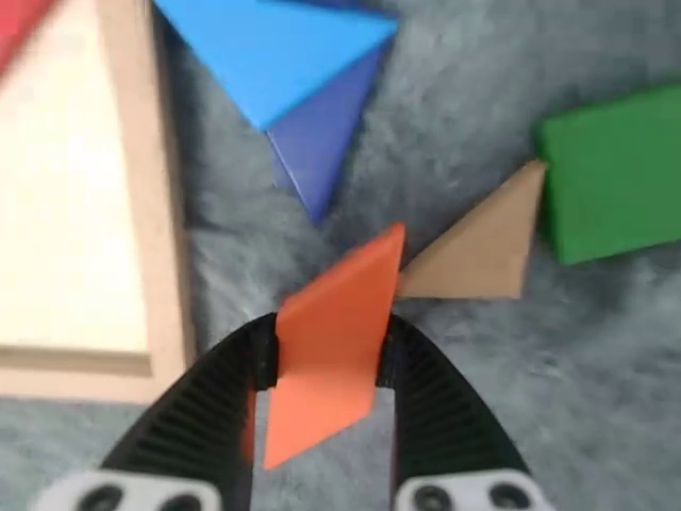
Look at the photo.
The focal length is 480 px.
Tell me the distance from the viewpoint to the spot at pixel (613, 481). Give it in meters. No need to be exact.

0.15m.

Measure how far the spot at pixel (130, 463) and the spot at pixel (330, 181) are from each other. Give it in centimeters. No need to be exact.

7cm.

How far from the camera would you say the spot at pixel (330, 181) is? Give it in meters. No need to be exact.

0.11m.

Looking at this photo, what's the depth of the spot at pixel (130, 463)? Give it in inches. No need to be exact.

3in.

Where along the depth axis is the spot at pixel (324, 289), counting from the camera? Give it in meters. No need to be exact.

0.11m.

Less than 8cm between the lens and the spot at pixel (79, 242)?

No.

